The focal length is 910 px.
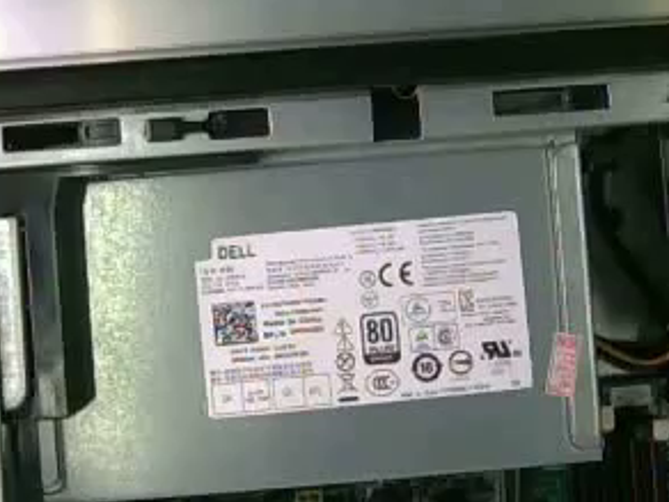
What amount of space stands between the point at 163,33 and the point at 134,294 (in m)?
0.185

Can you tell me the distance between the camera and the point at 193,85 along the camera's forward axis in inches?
8.01

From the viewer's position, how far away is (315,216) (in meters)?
0.215

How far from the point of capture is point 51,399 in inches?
8.20

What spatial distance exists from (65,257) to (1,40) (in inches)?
7.72

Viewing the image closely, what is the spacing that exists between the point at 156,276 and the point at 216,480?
0.050 metres

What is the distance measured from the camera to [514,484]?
0.355 m

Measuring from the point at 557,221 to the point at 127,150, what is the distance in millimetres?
102

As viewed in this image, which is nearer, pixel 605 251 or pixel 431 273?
pixel 431 273

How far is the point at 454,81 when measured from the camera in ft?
0.671

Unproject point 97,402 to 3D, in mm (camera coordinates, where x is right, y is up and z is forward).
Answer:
(-56, -35, 216)

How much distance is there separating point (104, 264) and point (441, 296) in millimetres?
80

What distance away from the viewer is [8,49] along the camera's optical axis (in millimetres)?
370

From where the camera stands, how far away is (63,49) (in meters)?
0.370

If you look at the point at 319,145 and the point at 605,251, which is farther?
the point at 605,251

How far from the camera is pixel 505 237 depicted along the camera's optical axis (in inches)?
8.50

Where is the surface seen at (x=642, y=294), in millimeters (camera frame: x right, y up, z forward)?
(125, -17, 366)

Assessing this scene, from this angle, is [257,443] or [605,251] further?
[605,251]

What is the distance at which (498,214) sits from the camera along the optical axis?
215 millimetres

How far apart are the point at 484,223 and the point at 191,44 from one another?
0.197 metres

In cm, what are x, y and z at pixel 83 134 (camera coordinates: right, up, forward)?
(-5.7, 2.7, 20.6)
